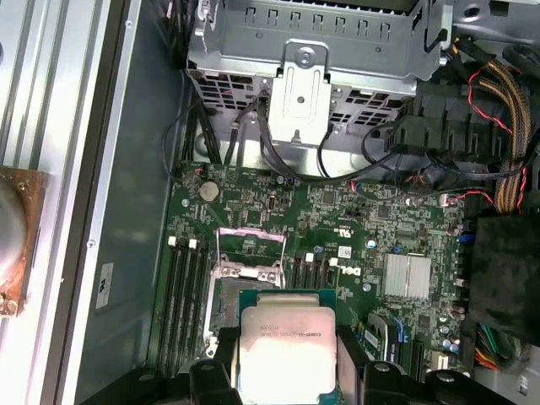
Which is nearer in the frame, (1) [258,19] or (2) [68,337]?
(2) [68,337]

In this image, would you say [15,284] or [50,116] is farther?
[50,116]

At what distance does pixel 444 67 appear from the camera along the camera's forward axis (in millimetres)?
266

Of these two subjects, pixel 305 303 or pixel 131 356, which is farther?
pixel 131 356

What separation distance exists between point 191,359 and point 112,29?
29.1 centimetres

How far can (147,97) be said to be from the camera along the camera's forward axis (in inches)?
10.15

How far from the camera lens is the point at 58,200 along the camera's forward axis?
366mm

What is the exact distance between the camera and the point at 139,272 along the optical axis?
0.29 metres

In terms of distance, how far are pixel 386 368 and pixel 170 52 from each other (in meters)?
0.29

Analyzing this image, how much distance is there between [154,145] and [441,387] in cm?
26.8

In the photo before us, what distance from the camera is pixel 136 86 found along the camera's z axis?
231mm

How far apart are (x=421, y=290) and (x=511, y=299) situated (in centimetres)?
7.9

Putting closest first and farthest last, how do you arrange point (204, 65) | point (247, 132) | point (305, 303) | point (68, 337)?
point (305, 303)
point (68, 337)
point (204, 65)
point (247, 132)

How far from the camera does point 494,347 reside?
0.30 m

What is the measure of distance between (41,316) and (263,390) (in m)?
0.32

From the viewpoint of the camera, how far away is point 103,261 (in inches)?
8.81

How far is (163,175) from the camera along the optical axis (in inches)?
12.78

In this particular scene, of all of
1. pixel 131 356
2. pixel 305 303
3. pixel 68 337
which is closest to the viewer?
pixel 305 303

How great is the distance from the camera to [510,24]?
24.5 cm

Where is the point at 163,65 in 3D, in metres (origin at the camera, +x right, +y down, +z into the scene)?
(-0.089, -0.120, 0.283)

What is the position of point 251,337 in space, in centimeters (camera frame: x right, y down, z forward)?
(-0.8, 5.8, 14.7)

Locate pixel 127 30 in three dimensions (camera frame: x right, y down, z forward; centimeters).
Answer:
(-8.8, -10.9, 20.7)

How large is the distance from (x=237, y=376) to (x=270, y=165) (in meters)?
0.24
